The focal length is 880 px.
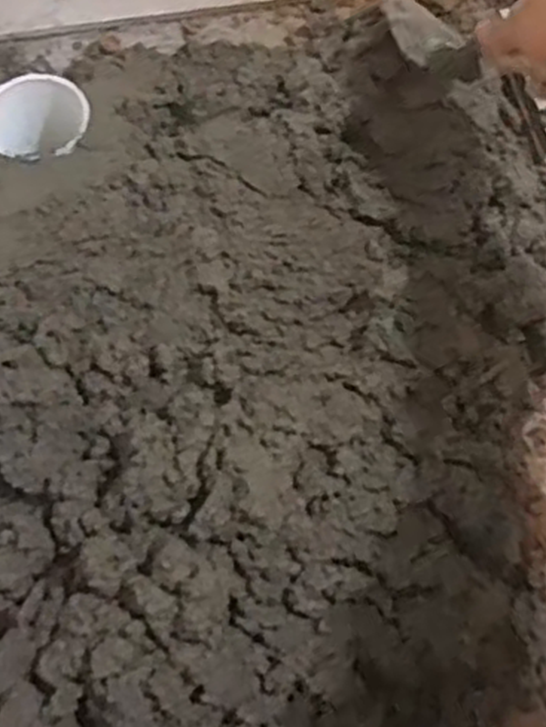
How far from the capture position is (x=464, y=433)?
2.091ft

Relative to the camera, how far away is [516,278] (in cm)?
65.4

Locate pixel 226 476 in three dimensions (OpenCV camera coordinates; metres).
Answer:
(-0.028, 0.067, 0.570)

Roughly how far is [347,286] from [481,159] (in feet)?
0.574

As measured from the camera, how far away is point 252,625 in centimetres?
57.4

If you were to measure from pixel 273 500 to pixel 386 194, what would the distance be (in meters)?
0.266

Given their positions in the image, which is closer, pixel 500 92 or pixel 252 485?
pixel 252 485

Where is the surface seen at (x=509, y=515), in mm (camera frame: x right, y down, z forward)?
(164, 101, 627)

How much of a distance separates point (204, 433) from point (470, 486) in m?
0.178

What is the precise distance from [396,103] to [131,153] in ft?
0.748

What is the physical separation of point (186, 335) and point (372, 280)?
0.143 meters

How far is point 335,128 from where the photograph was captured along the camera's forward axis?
0.691 m

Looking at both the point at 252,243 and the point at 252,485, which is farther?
the point at 252,243

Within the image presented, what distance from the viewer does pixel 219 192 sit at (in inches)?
27.40

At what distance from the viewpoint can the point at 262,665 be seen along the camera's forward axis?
564 millimetres

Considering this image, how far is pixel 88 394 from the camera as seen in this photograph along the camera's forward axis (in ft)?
2.050

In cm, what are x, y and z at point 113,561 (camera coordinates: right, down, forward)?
(-9.4, 11.4, 56.0)

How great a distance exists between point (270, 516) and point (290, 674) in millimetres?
91

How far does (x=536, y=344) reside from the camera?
66.2 cm

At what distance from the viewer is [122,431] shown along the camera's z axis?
0.627 metres
